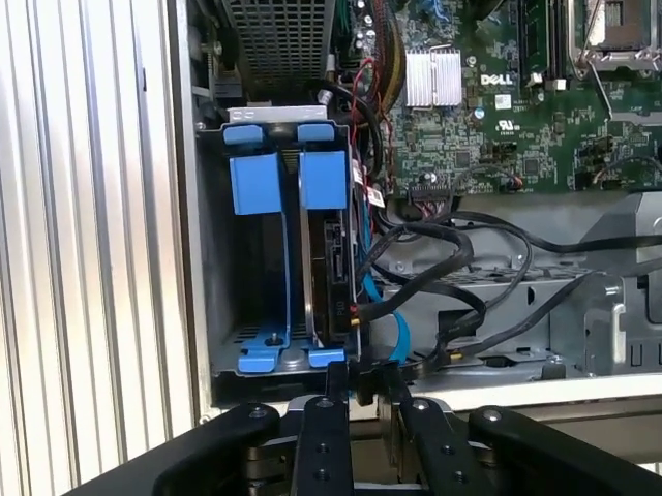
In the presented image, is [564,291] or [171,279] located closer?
[564,291]

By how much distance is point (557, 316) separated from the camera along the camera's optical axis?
0.25m

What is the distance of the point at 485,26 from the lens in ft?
1.09

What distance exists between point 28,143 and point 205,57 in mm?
209

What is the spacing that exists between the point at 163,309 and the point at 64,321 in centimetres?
7.7

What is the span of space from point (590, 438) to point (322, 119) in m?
0.20

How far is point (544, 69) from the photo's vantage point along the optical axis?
30.9cm

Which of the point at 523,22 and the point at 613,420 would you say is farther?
the point at 523,22

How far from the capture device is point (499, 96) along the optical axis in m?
0.33

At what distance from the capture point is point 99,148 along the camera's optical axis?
0.32m

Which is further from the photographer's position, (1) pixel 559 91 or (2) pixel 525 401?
(1) pixel 559 91

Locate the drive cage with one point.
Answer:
(212, 259)

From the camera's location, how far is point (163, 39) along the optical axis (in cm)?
32.5

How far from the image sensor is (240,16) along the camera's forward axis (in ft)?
0.66

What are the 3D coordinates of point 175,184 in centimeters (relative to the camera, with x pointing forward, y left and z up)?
(32.9, 12.5, 5.6)

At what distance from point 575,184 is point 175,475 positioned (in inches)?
14.65

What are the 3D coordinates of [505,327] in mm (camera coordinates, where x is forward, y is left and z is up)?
(258, -111, -47)

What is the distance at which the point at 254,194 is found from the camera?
186mm

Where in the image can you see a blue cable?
(402, 336)
